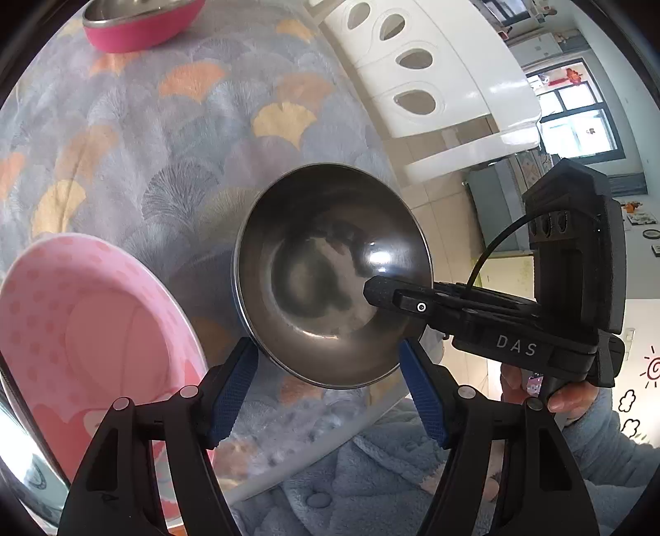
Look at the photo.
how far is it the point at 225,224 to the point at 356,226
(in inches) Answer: 3.3 inches
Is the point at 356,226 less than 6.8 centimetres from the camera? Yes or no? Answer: no
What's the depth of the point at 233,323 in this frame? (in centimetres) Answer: 14.9 centimetres
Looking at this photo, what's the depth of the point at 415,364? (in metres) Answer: 0.095 metres
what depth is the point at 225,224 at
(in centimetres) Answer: 14.6 centimetres
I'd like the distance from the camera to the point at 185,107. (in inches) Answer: 5.0 inches
